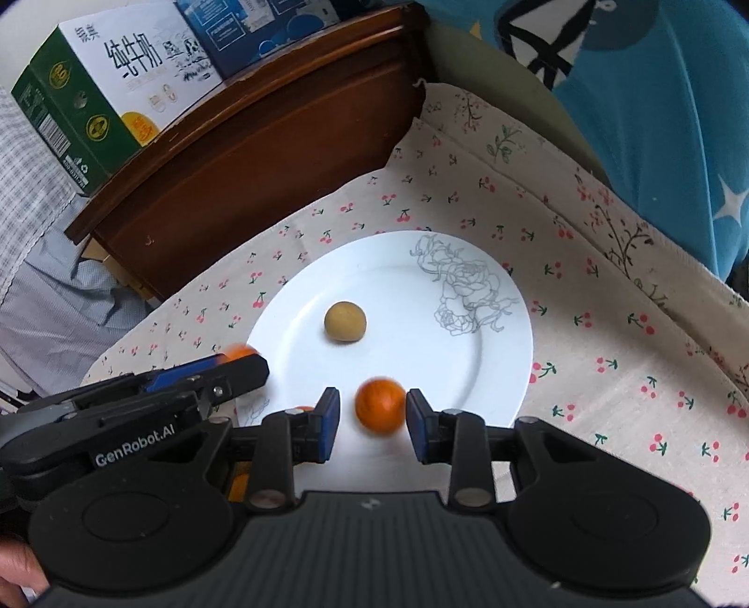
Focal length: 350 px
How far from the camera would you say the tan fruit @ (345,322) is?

Around 22.9 cm.

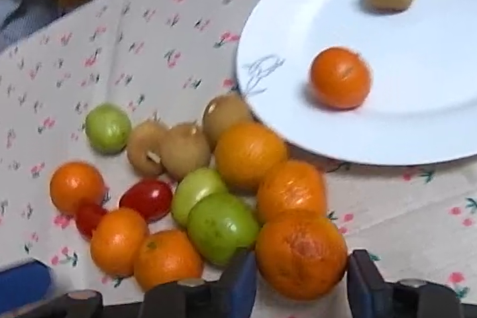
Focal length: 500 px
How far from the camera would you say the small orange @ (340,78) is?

Around 22.8 cm.

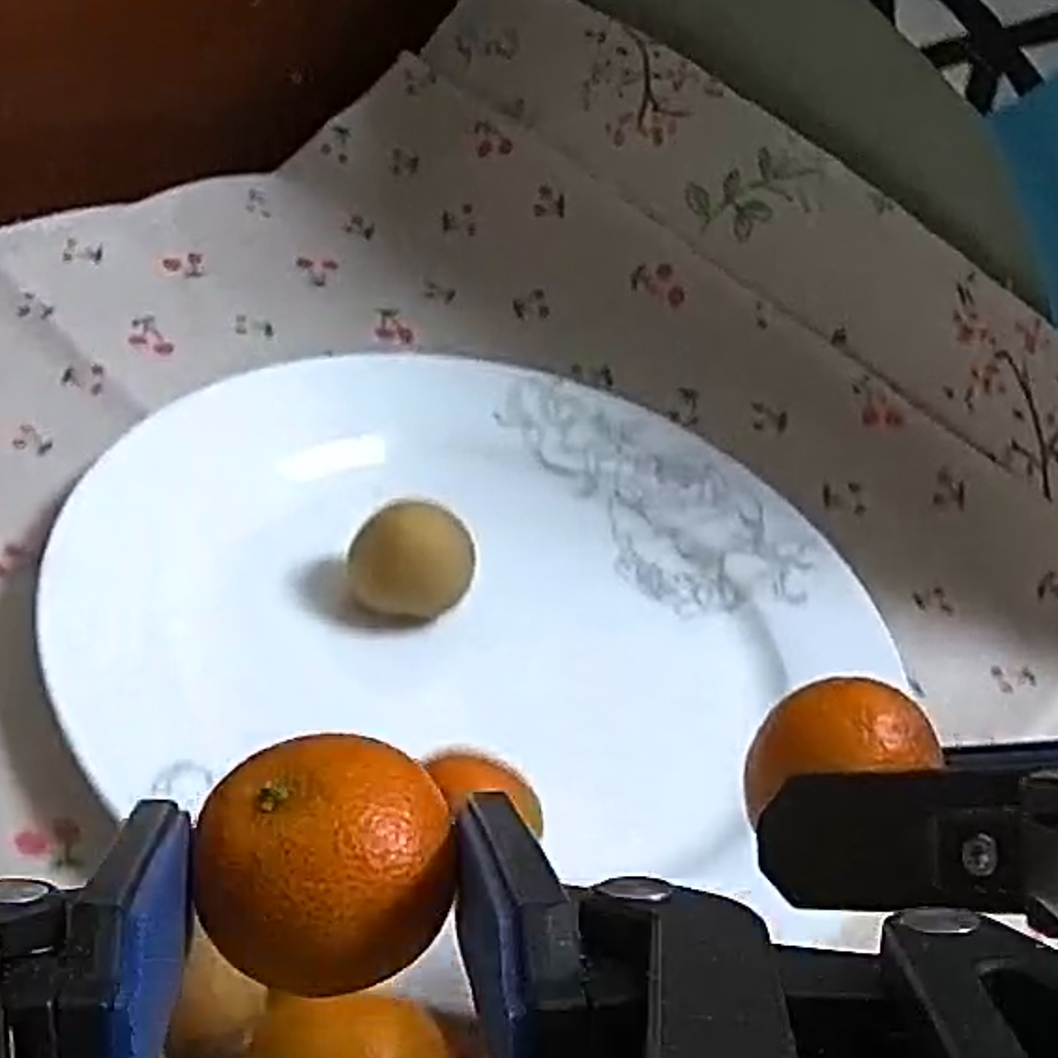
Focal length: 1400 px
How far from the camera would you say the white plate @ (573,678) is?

Around 32.3 cm.

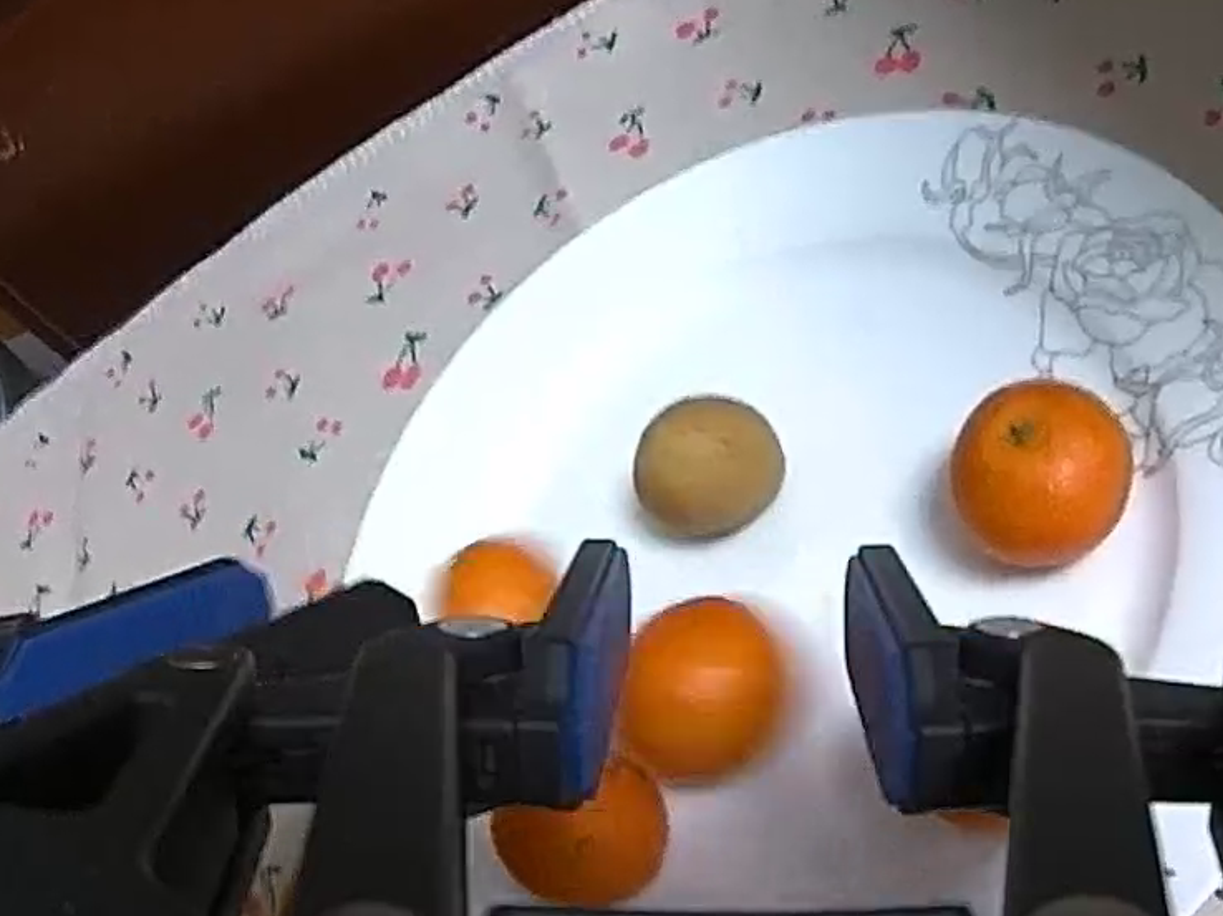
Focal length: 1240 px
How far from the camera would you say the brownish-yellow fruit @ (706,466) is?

Around 23.2 cm.

